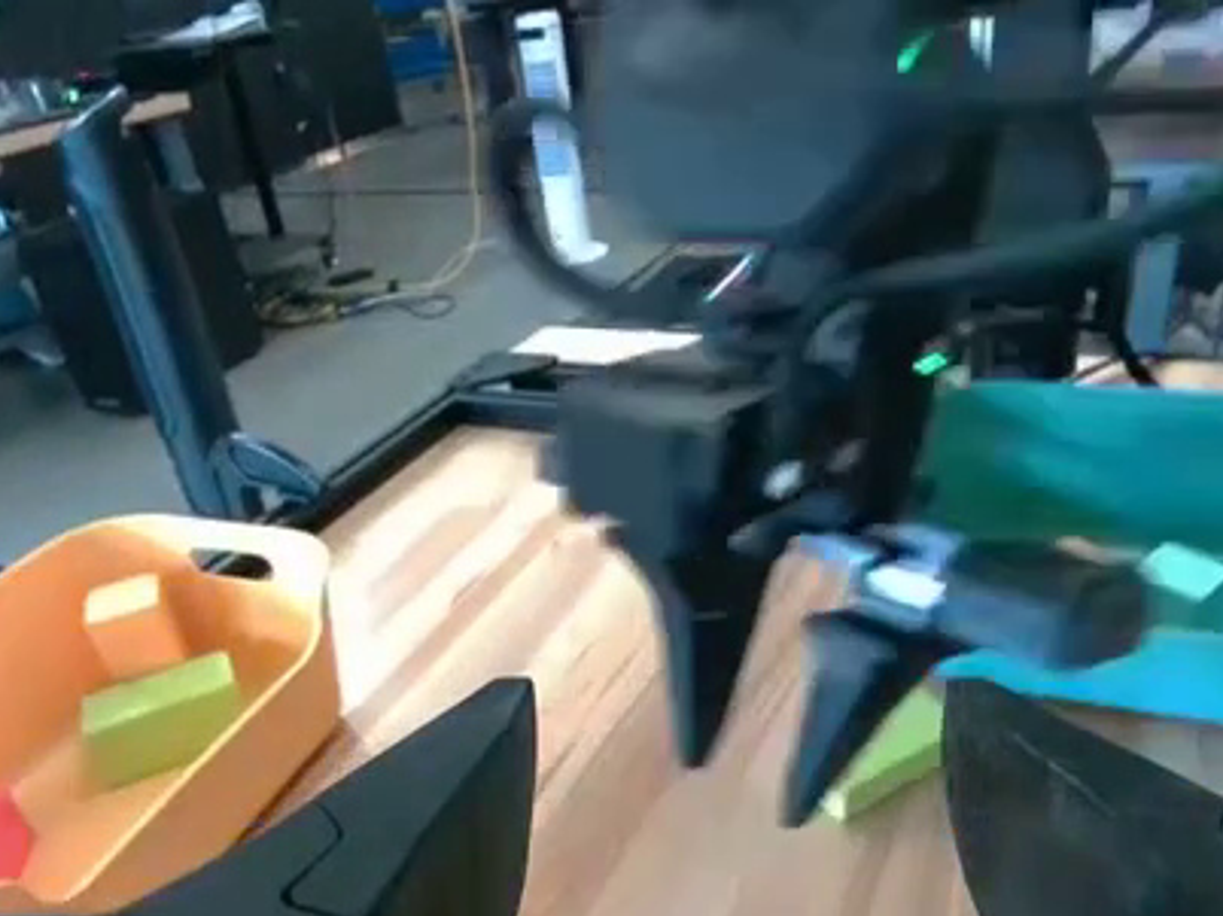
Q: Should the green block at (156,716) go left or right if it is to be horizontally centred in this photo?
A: right
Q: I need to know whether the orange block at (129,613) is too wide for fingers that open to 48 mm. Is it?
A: no
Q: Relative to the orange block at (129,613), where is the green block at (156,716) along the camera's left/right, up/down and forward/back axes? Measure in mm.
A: 15 mm right, 42 mm down, 7 mm back
